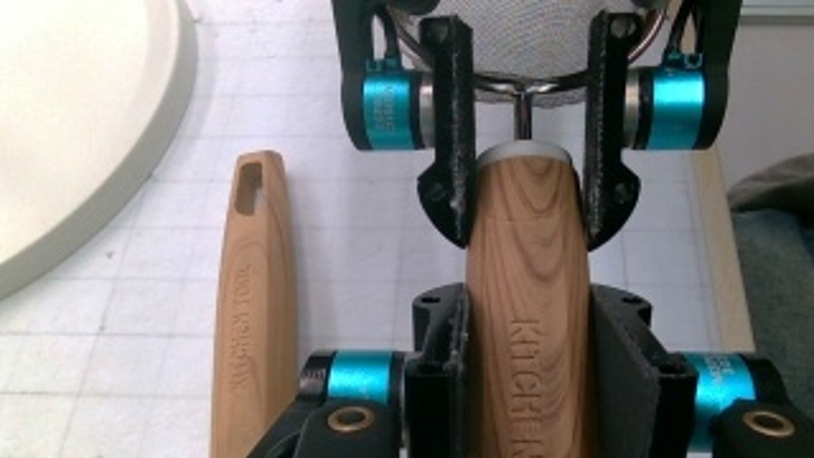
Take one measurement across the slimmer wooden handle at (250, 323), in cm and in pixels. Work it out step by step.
True size ≈ 2.2 cm
Endpoints: (216, 322), (295, 325)
Size in the image = √((295 - 216)² + (325 - 322)²) = 79 px
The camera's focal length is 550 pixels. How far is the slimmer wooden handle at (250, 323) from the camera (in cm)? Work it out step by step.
Depth = focal length · true size / size in the image = 550 · 2.2 / 79 = 15.3 cm
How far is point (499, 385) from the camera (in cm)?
7.9
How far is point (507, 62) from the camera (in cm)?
10.8
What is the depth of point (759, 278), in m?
0.267
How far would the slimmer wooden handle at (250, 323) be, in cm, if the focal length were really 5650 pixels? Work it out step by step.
Depth = focal length · true size / size in the image = 5650 · 2.2 / 79 = 157.3 cm
